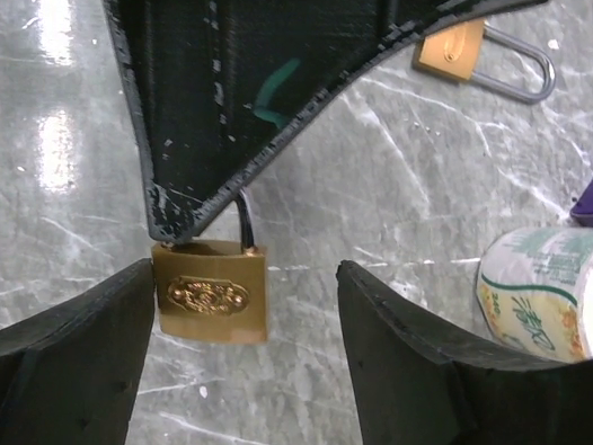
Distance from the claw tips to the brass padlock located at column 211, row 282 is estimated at 1.7 cm.
